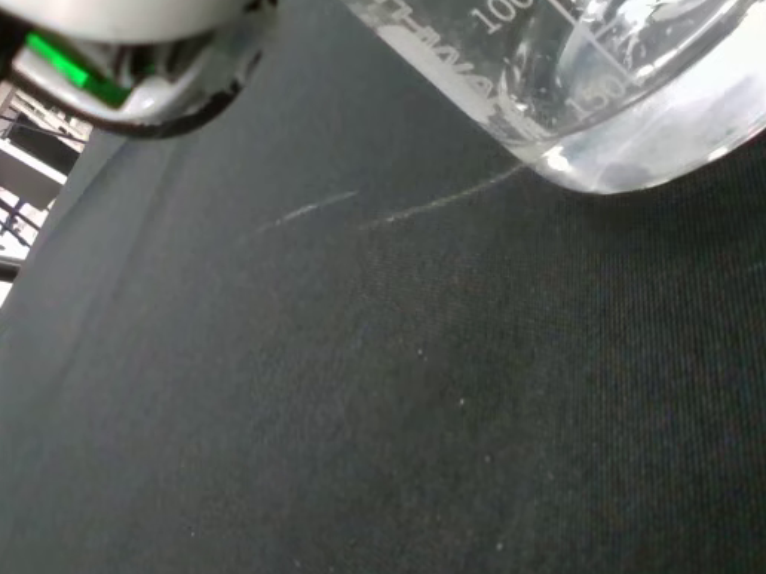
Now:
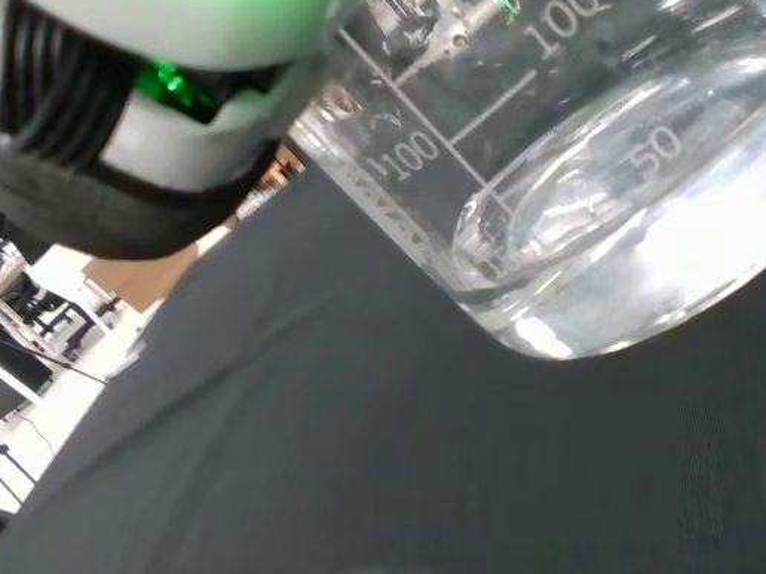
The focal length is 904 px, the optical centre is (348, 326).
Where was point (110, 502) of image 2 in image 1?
[95, 223]
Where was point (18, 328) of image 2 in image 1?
[42, 116]
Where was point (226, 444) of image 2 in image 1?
[188, 140]
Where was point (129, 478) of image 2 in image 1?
[110, 198]
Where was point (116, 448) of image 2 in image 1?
[100, 176]
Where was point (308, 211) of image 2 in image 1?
out of view
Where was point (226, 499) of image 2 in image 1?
[186, 187]
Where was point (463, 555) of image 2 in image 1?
[382, 164]
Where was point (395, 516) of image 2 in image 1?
[326, 152]
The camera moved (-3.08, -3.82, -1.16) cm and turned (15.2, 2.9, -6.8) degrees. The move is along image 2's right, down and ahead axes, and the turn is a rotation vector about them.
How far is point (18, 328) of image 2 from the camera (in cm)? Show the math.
Same point in image 1: (42, 116)
Lens distortion: small
Without the rotation = (42, 116) rotated by (-15.2, -2.9, 6.8) degrees = (13, 321)
Disparity in y = 321 - 328 = -7 px, too small to triangulate
Depth by eye: about 570.9 cm
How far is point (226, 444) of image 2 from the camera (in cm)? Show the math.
Same point in image 1: (188, 140)
Lens distortion: small
Without the rotation = (188, 140) rotated by (-15.2, -2.9, 6.8) degrees = (153, 361)
Disparity in y = 361 - 444 = -83 px
Pixels from centre = 361 - 326 = 35 px
Depth = (focal length * move down - pixels from centre * move ahead) / disparity = (904 * (-3.82) - 35 * (-1.16)) / (-83) = (-3453.28 - (-40.6)) / (-83) = -3412.68 / (-83) = 41.1 cm
